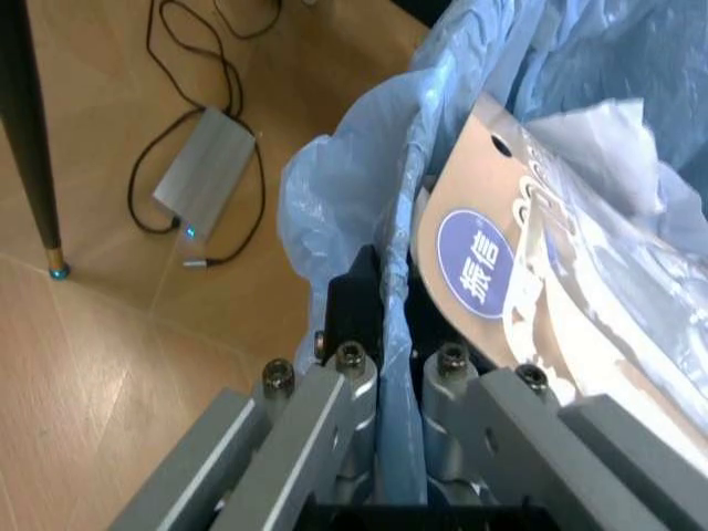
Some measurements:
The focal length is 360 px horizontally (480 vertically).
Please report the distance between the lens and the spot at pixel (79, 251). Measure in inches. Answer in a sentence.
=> I'd estimate 30.0 in.
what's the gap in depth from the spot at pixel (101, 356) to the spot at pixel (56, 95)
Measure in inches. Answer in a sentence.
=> The spot at pixel (56, 95) sits 4.5 in further back.
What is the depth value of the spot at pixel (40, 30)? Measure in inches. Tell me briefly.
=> About 34.0 in.
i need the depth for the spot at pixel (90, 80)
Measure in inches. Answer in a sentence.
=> The camera is 34.5 in from the spot at pixel (90, 80).
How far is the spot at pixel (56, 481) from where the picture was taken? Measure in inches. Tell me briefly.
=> About 25.4 in.
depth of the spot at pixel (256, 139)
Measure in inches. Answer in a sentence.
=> That's 39.5 in.
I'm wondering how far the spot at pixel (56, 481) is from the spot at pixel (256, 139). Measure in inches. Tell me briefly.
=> approx 28.1 in
